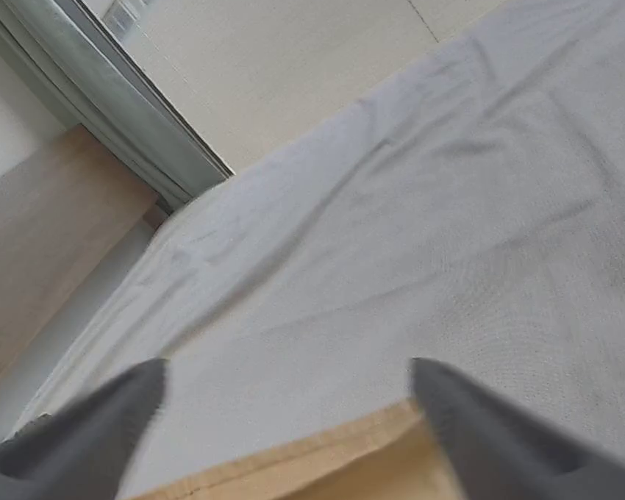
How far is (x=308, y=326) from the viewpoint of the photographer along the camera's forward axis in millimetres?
362

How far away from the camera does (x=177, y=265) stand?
80.4 centimetres

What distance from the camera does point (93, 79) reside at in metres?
0.969

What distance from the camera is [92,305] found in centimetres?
106.5

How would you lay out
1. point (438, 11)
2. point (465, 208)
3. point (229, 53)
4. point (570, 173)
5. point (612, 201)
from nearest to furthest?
1. point (612, 201)
2. point (570, 173)
3. point (465, 208)
4. point (438, 11)
5. point (229, 53)

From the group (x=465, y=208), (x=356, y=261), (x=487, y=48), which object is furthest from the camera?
(x=487, y=48)

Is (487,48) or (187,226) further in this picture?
(187,226)

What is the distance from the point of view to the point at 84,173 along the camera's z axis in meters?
1.099

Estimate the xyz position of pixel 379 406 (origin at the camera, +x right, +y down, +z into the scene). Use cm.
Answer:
(4.4, 10.3, 24.7)

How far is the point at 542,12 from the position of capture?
1.530 ft

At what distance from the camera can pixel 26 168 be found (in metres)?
0.956

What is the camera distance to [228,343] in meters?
0.433

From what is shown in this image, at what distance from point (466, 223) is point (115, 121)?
1.134 m

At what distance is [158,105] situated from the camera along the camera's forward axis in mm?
1104

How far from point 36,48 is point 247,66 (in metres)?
0.711

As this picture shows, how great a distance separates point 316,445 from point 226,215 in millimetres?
657

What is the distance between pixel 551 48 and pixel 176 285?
0.717 meters

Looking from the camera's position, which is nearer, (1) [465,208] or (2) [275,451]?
(2) [275,451]

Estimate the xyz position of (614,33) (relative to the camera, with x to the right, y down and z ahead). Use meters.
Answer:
(0.340, -0.216, 0.310)

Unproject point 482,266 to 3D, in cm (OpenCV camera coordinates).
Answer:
(12.3, 1.5, 26.9)

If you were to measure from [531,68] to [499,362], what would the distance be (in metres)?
0.366

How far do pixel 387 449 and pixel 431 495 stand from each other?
38 mm

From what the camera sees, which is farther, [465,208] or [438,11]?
[438,11]
